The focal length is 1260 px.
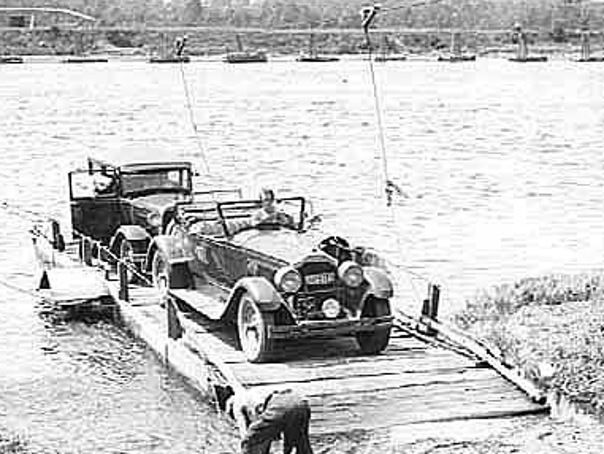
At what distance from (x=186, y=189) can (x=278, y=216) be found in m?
4.88

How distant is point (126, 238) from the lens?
61.8 ft

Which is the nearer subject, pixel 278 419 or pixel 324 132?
pixel 278 419

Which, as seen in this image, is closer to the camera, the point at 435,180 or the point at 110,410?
the point at 110,410

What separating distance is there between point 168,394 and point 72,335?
13.4 ft

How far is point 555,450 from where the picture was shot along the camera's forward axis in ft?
38.1

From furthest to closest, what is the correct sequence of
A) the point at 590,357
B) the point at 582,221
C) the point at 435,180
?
the point at 435,180 → the point at 582,221 → the point at 590,357

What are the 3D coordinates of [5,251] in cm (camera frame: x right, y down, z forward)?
(-646, 54, 2741)

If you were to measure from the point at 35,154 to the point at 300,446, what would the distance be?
38.1 metres

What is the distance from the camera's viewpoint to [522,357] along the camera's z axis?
14.0m

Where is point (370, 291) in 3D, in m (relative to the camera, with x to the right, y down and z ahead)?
(0.74, 0.70, 13.67)

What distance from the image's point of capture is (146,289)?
1823 cm

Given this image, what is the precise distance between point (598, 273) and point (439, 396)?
8.14 m

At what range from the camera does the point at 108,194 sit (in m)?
20.2

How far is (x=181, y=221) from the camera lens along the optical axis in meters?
16.5

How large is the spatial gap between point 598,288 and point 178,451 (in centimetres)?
726

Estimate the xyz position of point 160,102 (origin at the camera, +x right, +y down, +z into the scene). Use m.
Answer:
(-7.90, -6.97, 70.54)

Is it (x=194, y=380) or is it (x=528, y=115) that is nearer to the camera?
(x=194, y=380)

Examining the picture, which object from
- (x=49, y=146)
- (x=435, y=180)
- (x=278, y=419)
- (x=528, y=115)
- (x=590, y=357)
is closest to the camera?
(x=278, y=419)

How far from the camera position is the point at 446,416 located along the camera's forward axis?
483 inches

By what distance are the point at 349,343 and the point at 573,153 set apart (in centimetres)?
3440

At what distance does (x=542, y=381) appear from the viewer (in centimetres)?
1313

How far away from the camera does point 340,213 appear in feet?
105
